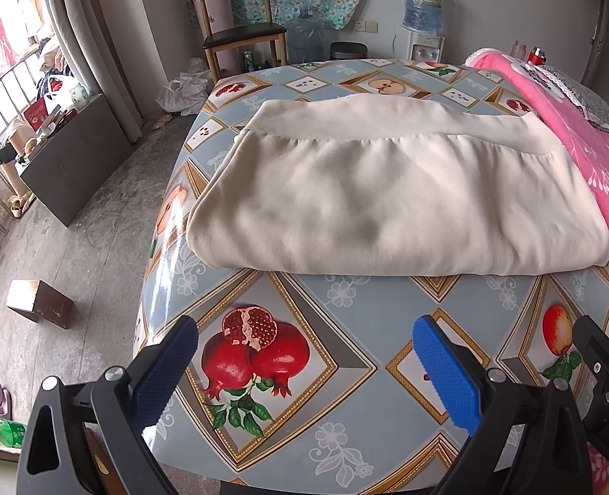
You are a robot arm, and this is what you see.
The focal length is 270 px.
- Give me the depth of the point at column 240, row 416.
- As far as I can tell, the point at column 240, row 416 is 15.9 centimetres from the camera.
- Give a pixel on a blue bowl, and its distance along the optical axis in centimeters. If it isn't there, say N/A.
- N/A
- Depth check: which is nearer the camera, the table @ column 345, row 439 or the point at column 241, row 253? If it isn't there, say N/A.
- Between the table @ column 345, row 439 and the point at column 241, row 253, the one more in the foreground is the table @ column 345, row 439.
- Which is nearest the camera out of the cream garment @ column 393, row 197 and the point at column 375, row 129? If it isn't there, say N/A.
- Of the cream garment @ column 393, row 197 and the point at column 375, row 129, the one in front from the camera's view is the cream garment @ column 393, row 197.
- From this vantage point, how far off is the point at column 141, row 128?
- The depth of the point at column 141, row 128 is 125.8 centimetres.
